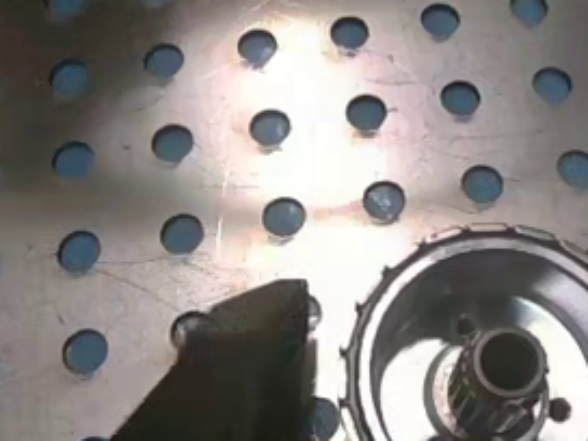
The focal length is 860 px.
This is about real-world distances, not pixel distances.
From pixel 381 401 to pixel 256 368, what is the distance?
0.019m

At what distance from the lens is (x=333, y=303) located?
119 mm

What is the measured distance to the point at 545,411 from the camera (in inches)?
3.69

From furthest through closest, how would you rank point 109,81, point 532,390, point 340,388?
point 109,81 > point 340,388 > point 532,390

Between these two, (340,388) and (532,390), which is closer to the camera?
(532,390)

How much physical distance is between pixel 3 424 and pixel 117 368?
16 mm

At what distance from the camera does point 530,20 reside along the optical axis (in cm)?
13.6

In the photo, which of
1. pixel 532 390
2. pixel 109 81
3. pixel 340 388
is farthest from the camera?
pixel 109 81

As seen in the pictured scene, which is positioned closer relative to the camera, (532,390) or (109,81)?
(532,390)

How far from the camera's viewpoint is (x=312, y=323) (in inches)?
4.56

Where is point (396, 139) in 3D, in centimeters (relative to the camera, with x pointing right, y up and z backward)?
(1.6, 1.2, -13.0)

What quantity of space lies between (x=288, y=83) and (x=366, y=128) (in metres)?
0.015

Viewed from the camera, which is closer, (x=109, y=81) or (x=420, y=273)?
(x=420, y=273)

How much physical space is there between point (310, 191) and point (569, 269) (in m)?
0.044

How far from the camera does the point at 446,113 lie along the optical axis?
0.429 ft

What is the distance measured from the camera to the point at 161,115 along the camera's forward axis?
135mm

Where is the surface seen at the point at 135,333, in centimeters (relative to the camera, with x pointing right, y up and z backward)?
(-2.2, -1.6, -12.0)

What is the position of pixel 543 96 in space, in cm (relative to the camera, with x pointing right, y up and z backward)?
(3.9, 1.9, -13.0)

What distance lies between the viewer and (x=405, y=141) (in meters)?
0.130

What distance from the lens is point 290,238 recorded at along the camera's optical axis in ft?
0.410

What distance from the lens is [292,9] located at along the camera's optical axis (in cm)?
14.1

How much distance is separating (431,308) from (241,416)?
0.032 meters

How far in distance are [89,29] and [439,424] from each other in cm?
8.8
